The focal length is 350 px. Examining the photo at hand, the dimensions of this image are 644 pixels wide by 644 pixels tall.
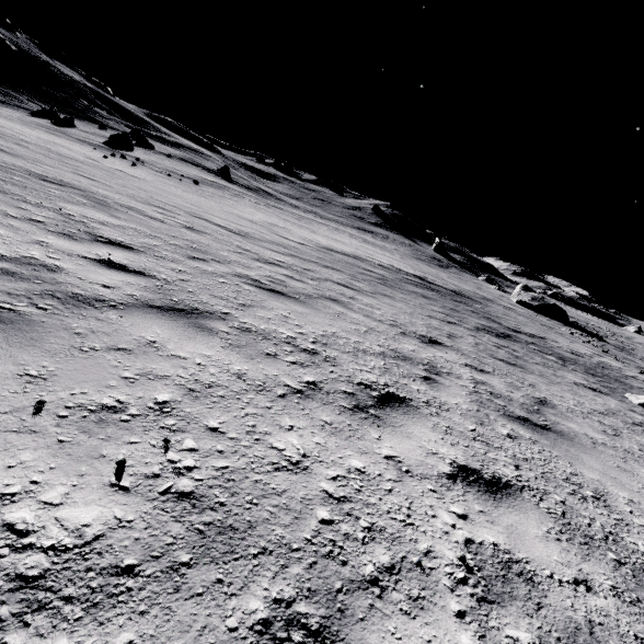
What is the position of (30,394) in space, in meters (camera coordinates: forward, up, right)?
(1.68, -0.35, -1.40)

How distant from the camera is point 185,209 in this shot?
11.5 metres

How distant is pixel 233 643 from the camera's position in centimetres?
104

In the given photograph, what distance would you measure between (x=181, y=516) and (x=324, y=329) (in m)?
3.60

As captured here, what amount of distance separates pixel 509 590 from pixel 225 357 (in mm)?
2294

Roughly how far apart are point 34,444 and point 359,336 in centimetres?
418

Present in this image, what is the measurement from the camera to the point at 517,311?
27.7m

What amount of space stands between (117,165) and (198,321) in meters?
17.6

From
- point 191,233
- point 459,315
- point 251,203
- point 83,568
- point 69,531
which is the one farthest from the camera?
point 251,203

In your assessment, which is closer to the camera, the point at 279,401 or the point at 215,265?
the point at 279,401

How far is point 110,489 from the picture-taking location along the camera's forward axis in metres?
1.37

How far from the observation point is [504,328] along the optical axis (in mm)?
15475

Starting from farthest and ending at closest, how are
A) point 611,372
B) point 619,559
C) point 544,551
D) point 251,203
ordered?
1. point 251,203
2. point 611,372
3. point 619,559
4. point 544,551

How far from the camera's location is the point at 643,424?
7.61m

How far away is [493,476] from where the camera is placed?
2.72m

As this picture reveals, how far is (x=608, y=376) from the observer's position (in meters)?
13.9

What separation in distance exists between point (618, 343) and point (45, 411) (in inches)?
1970

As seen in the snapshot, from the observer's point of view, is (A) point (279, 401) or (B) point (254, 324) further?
(B) point (254, 324)

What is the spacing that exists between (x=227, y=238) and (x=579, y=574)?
30.0 feet

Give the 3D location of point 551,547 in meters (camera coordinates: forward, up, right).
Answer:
(2.13, -1.38, 1.40)

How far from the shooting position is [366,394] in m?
3.27

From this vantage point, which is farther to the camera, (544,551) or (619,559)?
(619,559)

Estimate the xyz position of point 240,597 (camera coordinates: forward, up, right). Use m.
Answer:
(1.17, -0.92, -0.27)
